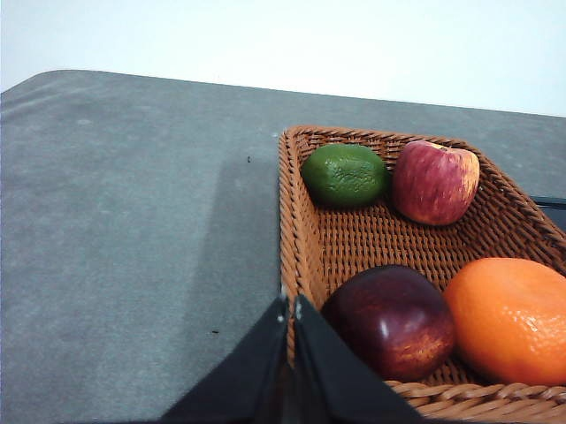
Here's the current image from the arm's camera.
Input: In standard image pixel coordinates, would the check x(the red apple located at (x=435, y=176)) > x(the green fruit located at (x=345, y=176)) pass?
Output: yes
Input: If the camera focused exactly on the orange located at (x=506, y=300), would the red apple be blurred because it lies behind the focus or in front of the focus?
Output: behind the focus
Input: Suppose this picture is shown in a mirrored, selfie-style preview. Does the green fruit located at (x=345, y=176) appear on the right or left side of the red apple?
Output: right
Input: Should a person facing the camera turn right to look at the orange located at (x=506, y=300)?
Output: no
